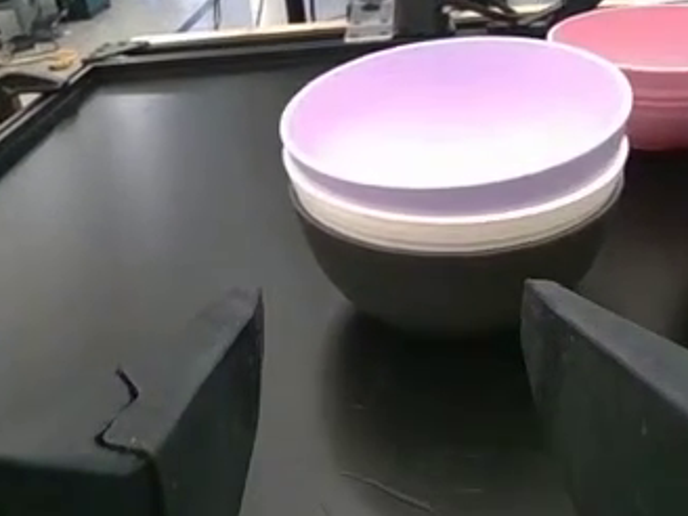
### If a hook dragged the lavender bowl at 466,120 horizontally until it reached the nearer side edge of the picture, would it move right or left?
right

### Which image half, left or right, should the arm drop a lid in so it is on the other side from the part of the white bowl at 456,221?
left

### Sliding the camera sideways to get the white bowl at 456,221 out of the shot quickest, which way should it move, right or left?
left

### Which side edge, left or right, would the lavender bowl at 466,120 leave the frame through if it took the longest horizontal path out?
left

